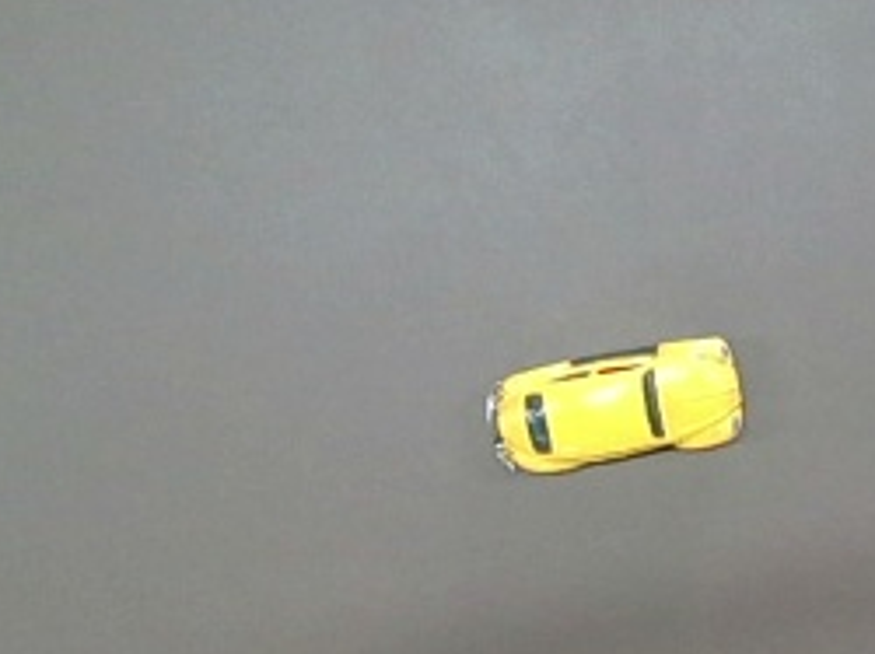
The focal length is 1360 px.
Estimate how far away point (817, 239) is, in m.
0.60
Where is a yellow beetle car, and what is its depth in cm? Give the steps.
Pixel: (603, 407)
Edge pixels: (488, 426), (740, 387)
Apparent span = √((740 − 488)² + (426 − 387)²) = 255 px
Physical span ≈ 11.1 cm
Depth = focal length × physical span ÷ apparent span = 1360 × 11.1 ÷ 255 = 59.2 cm
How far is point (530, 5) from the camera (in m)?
0.59
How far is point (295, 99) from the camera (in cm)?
59.3
